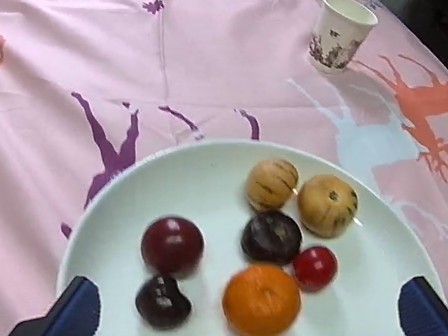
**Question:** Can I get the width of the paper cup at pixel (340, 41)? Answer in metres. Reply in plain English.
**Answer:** I'd estimate 0.059 meters.

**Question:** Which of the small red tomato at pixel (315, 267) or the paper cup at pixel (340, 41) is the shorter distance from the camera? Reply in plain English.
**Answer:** Going with the small red tomato.

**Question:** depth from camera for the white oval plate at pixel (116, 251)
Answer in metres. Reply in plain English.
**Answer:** 0.247 meters, roughly.

